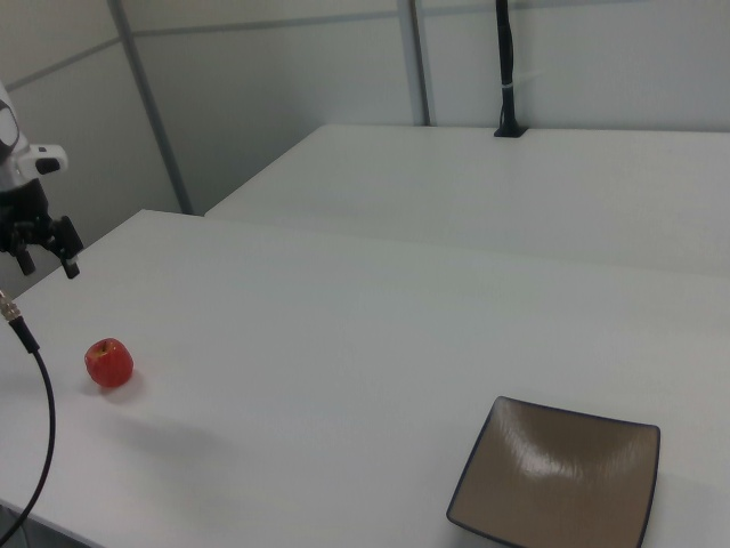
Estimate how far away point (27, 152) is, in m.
1.029
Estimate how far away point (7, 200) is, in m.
1.030
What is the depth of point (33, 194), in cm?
105.1
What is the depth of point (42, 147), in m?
1.059
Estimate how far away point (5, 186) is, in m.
1.013
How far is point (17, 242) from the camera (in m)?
1.101
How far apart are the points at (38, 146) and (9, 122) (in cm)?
11.4
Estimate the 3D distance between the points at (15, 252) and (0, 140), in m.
0.266
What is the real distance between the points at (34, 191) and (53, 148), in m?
0.070
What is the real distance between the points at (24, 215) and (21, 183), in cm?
5.2
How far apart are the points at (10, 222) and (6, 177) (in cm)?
7.5
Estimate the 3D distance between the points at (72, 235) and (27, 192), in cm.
9.0
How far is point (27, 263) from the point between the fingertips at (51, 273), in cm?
4.6
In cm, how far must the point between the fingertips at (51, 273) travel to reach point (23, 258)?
5.2
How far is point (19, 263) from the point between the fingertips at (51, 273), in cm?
5.3
